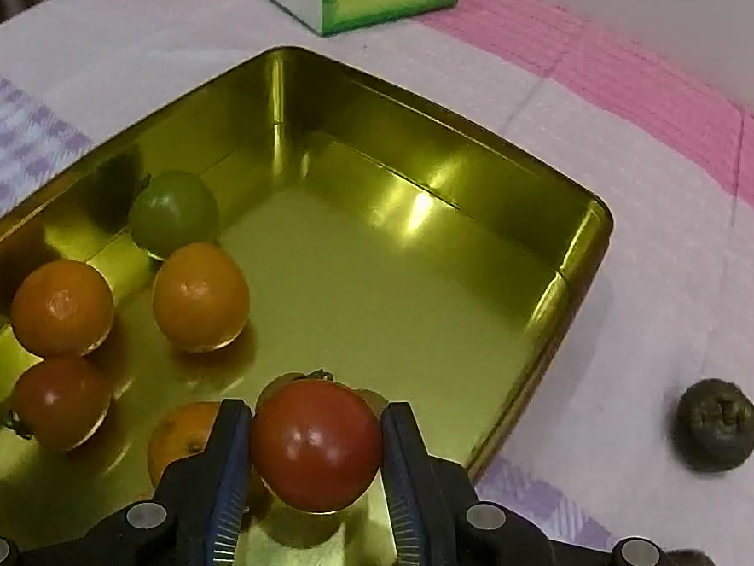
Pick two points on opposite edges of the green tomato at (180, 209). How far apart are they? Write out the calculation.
Real size ≈ 3.8 cm
Endpoints: (127, 227), (215, 199)
Size in pixels = √((215 - 127)² + (227 - 199)²) = 92 px
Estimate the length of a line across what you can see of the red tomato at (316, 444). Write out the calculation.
Real size ≈ 3.2 cm
Endpoints: (312, 513), (321, 371)
Size in pixels = √((321 - 312)² + (513 - 371)²) = 142 px
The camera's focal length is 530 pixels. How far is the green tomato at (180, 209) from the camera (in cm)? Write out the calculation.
Distance from the camera = focal length × real size / size in pixels = 530 × 3.8 / 92 = 21.9 cm
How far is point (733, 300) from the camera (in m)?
0.212
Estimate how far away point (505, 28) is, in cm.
36.7
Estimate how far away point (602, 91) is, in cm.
31.5
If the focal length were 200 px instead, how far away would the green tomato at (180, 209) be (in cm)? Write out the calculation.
Distance from the camera = focal length × real size / size in pixels = 200 × 3.8 / 92 = 8.3 cm
